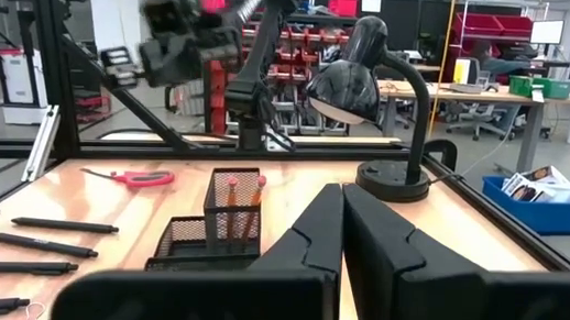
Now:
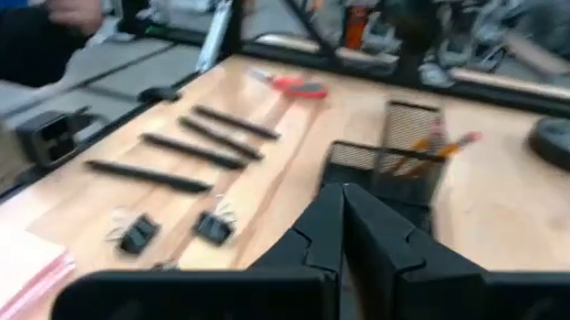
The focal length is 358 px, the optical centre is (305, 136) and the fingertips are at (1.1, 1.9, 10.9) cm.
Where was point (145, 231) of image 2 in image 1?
out of view
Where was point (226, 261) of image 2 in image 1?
out of view
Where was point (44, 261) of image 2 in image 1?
out of view
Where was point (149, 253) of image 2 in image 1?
out of view
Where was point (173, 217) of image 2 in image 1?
out of view
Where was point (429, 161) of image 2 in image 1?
[248, 212]
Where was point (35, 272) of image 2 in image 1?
out of view
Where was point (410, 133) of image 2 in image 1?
[234, 193]
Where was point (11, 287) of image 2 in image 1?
out of view
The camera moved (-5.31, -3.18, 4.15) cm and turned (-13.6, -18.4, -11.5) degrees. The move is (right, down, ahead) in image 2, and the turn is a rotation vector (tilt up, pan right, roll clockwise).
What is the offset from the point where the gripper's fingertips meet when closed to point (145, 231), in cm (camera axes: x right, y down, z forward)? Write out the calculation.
In image 1: out of view, so can't triangulate
Depth by eye: about 30.7 cm
Right of the camera = (x - centre x) * depth / focal length = (145 - 305) * 30.7 / 358 = -13.7 cm
Down from the camera = (y - centre y) * depth / focal length = (231 - 136) * 30.7 / 358 = 8.1 cm
From the fingertips = (right, down, depth) - fingertips = (-13.7, 8.1, 30.7) - (1.1, 1.9, 10.9) = (-14.8, 6.2, 19.8) cm
Between the fingers? no
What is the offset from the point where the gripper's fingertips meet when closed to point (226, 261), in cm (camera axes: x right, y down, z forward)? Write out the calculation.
In image 1: out of view, so can't triangulate
Depth by eye: about 29.8 cm
Right of the camera = (x - centre x) * depth / focal length = (226 - 305) * 29.8 / 358 = -6.6 cm
Down from the camera = (y - centre y) * depth / focal length = (261 - 136) * 29.8 / 358 = 10.4 cm
From the fingertips = (right, down, depth) - fingertips = (-6.6, 10.4, 29.8) - (1.1, 1.9, 10.9) = (-7.7, 8.5, 18.9) cm
Between the fingers? no
